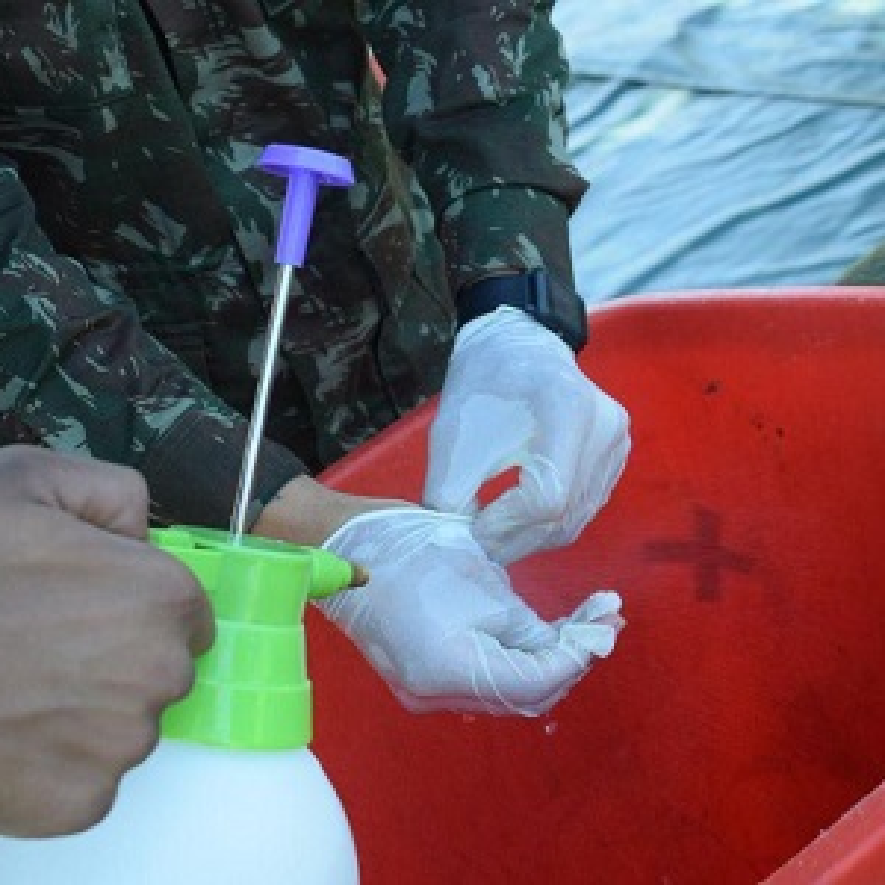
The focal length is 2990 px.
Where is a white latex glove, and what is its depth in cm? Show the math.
Pixel: (458, 620)
Endpoints: (325, 547), (582, 677)
Size in pixels = √((582 − 325)² + (677 − 547)²) = 288 px
True size ≈ 12.4 cm
Depth = focal length × true size ÷ size in pixels = 2990 × 12.4 ÷ 288 = 128.7 cm
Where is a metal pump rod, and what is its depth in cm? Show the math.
Pixel: (287, 264)
Endpoints: (234, 541), (311, 148)
Size in pixels = √((311 − 234)² + (541 − 148)²) = 400 px
True size ≈ 15.7 cm
Depth = focal length × true size ÷ size in pixels = 2990 × 15.7 ÷ 400 = 117.4 cm
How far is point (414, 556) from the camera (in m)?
1.299
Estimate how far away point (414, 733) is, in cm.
146.6
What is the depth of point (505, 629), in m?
1.301
